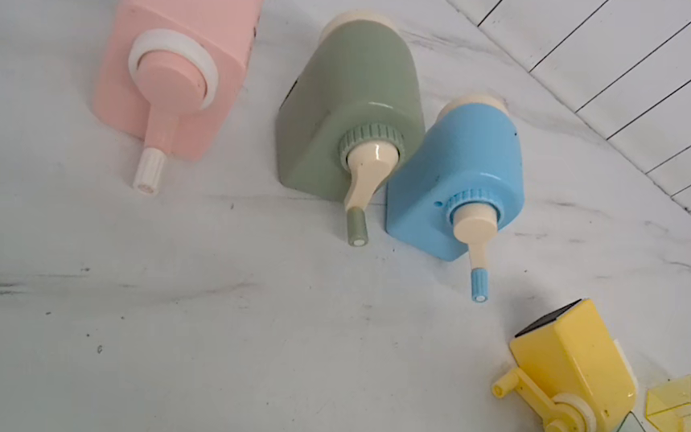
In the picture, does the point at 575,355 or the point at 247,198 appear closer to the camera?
the point at 247,198

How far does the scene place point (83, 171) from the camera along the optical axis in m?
0.263

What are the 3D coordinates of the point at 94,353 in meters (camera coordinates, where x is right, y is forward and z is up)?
(-0.103, 0.228, -0.055)

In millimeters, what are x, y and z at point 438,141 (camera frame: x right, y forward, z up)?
(57, 327, 39)

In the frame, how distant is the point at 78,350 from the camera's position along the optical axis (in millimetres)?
226

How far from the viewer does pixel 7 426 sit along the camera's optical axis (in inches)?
7.89

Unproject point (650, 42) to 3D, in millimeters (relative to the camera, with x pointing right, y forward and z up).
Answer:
(305, 551, 158)

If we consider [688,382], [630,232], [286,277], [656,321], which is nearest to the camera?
[286,277]

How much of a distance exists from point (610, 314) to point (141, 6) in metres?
0.431

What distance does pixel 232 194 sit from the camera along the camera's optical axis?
0.302 m

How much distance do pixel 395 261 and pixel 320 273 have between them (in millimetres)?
60

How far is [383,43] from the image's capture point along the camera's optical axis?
0.959 ft

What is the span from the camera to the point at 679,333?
53.0cm

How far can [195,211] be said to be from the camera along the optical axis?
0.935 feet

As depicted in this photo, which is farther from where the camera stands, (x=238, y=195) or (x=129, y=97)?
(x=238, y=195)

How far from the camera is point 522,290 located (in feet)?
1.354

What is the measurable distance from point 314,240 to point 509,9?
35.9cm

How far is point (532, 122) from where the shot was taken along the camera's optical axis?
1.736 ft

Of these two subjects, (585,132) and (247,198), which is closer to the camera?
(247,198)

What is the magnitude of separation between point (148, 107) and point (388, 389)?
0.183 metres

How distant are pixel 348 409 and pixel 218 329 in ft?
0.263

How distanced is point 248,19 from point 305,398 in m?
0.168

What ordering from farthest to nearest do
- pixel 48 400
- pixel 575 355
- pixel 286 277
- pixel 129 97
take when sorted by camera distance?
pixel 575 355
pixel 286 277
pixel 129 97
pixel 48 400
